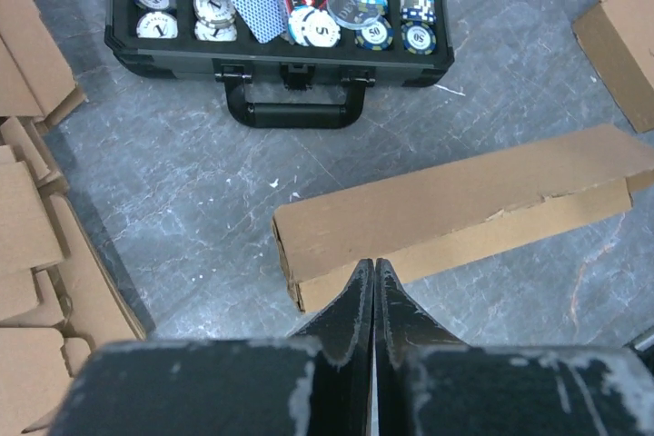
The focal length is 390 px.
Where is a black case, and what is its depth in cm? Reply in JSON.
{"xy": [241, 63], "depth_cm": 36.9}
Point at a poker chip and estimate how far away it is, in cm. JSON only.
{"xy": [420, 41], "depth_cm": 42.0}
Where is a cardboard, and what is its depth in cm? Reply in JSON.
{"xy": [433, 218], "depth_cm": 22.6}
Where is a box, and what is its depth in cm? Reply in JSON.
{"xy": [631, 41], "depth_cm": 49.5}
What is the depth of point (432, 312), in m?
0.436
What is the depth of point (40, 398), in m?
0.316
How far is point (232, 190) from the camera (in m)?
0.404
